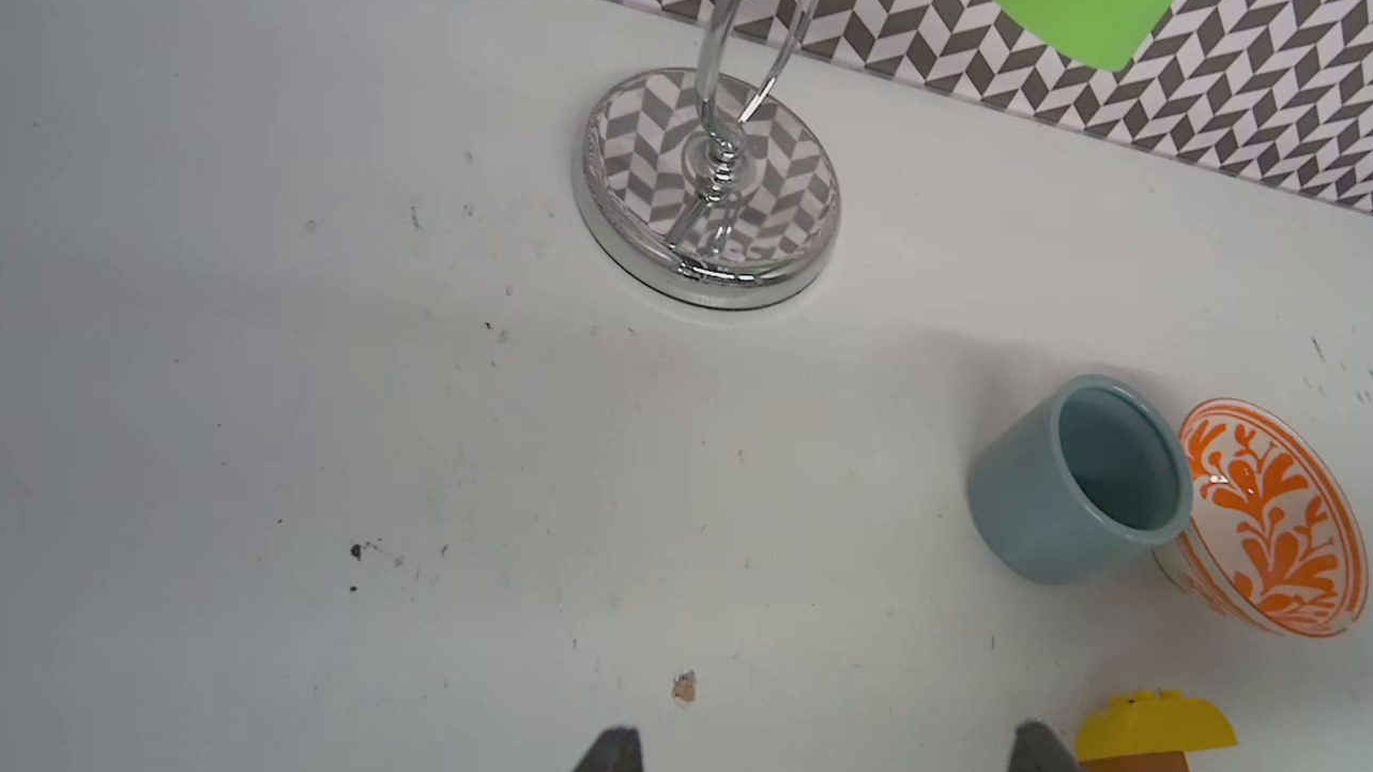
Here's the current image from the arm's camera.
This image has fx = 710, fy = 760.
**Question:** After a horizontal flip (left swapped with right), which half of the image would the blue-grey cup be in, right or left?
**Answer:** left

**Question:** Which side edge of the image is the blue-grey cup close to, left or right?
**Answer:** right

